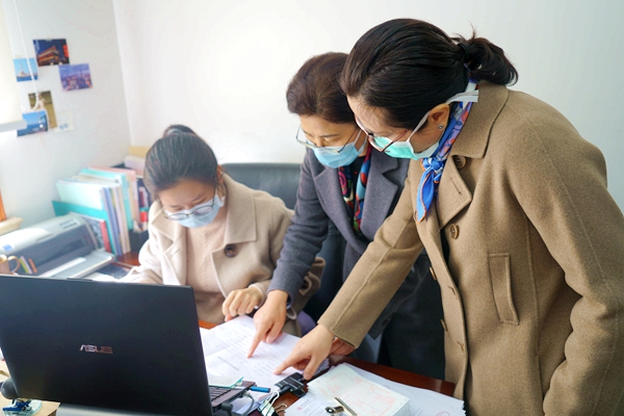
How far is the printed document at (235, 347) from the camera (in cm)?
125.5
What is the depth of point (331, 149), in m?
1.256
